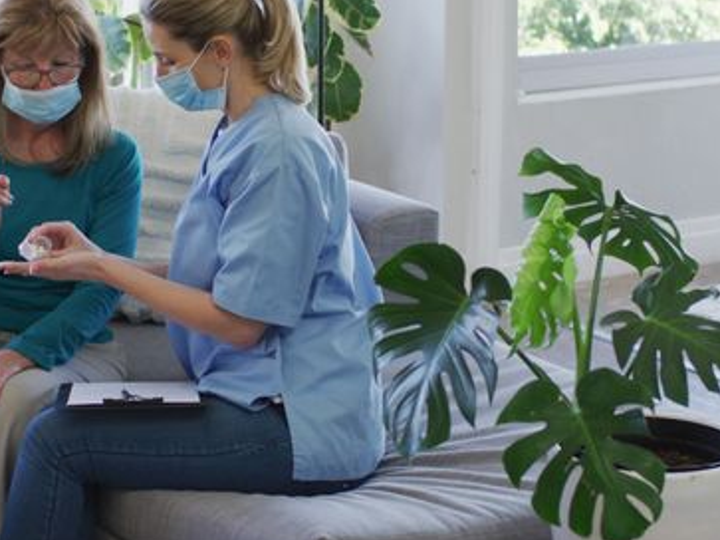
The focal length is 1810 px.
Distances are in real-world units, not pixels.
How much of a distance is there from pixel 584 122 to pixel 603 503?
354 centimetres

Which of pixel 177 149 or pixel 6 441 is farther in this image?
pixel 177 149

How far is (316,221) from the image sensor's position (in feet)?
8.72

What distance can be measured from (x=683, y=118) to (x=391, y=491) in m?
3.37

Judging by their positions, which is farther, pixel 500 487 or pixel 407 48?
pixel 407 48

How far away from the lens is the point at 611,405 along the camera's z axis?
7.27 feet

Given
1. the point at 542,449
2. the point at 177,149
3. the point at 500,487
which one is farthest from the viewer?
the point at 177,149

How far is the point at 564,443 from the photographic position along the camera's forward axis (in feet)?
7.18

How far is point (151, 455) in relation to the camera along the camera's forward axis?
267 cm

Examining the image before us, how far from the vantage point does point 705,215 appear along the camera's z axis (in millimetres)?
5966

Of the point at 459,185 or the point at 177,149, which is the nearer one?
the point at 177,149

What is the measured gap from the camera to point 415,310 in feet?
7.66

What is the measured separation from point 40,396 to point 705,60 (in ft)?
11.4

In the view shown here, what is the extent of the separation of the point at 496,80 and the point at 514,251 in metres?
0.67

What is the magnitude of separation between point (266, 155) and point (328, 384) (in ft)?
1.17

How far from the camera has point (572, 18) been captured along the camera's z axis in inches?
215

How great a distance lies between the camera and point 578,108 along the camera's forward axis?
18.3ft

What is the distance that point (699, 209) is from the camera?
5.95 m

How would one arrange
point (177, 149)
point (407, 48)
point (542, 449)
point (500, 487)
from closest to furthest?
point (542, 449) → point (500, 487) → point (177, 149) → point (407, 48)

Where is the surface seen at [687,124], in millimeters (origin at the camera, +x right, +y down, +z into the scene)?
(1045, -466, 5844)

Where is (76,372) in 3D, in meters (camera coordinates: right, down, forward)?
(-0.48, 0.17, 3.05)

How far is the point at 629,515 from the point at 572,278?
33cm

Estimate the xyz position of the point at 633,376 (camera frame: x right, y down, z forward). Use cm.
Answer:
(34, 13, 230)
